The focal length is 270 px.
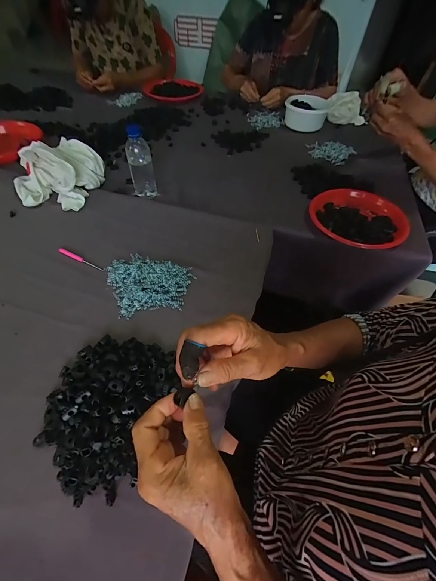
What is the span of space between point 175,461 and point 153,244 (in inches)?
18.78

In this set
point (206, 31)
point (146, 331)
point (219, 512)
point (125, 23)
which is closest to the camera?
point (219, 512)

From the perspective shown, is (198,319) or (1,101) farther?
(1,101)

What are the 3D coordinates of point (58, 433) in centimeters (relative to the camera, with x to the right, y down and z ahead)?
(-21.7, 19.3, 36.3)

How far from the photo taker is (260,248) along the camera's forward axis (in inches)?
23.80

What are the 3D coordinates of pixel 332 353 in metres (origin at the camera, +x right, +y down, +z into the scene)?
(0.145, 0.080, 0.340)

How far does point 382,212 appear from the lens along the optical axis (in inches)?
26.45

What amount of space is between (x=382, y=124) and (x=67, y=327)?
82.1 centimetres

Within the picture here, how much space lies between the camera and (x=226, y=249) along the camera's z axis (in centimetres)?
60.0

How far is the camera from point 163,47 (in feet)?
5.21

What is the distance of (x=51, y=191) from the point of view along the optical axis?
0.70 m

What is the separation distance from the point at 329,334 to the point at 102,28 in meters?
1.86

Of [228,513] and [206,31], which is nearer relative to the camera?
[228,513]

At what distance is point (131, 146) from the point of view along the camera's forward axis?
0.65 meters

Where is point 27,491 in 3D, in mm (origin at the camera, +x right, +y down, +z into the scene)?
(-235, 247, 329)

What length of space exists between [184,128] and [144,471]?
117.4 cm

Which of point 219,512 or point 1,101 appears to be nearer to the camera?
point 219,512

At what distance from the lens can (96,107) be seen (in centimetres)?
128.6

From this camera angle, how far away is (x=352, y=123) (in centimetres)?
102.8

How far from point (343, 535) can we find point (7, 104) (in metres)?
1.74

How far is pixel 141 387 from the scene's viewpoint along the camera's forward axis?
386mm

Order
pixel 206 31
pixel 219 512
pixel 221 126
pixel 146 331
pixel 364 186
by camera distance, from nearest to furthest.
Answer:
pixel 219 512, pixel 146 331, pixel 364 186, pixel 221 126, pixel 206 31
